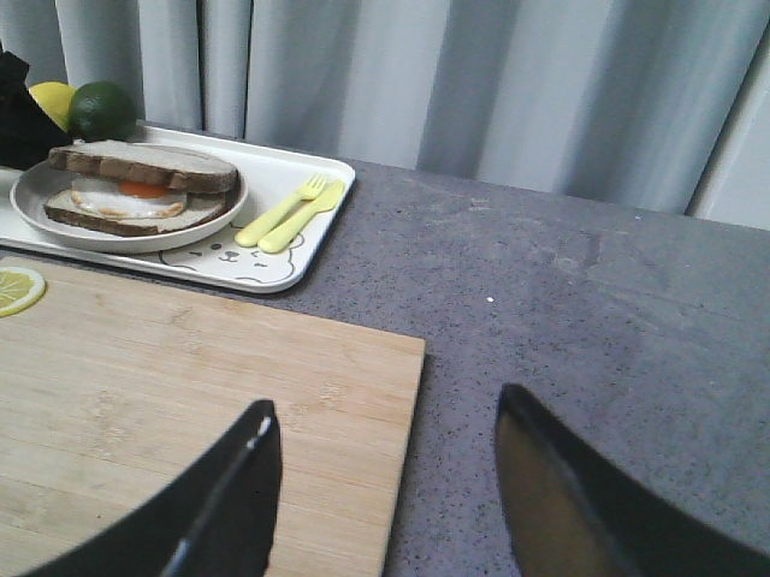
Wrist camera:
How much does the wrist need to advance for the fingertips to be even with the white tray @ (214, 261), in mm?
375 millimeters
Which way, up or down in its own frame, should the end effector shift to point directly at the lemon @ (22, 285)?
Down
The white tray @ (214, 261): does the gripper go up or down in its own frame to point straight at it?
Down
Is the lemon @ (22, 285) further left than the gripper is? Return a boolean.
True
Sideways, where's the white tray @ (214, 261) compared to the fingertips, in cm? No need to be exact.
Left 15 centimeters
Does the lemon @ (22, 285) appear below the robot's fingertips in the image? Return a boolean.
False
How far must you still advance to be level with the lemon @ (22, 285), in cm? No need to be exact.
29 centimeters
